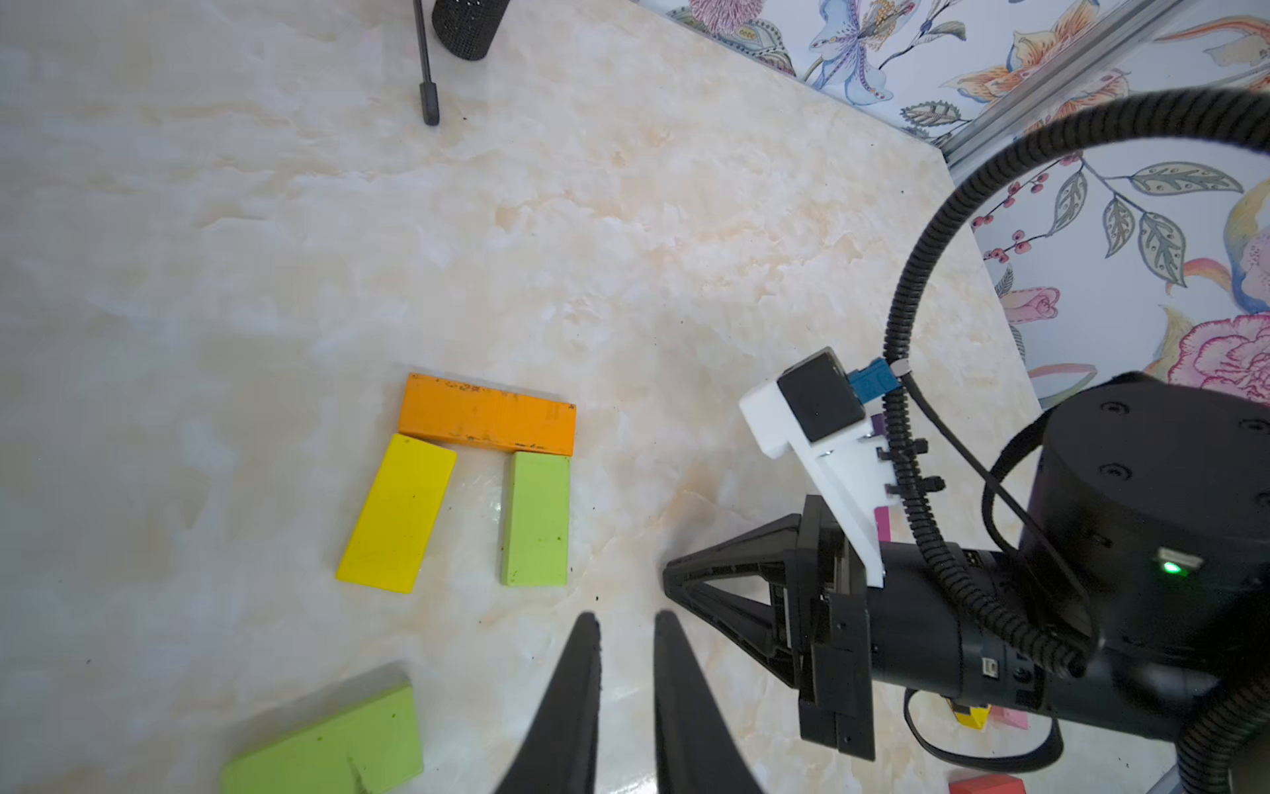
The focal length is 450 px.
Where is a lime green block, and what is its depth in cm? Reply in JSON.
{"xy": [536, 520], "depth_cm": 22.0}
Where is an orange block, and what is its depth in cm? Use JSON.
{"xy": [489, 415], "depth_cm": 22.7}
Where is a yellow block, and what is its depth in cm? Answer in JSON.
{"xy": [397, 514], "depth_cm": 19.5}
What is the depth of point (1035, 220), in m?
0.62
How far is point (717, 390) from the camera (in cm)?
31.8
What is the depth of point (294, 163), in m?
0.24
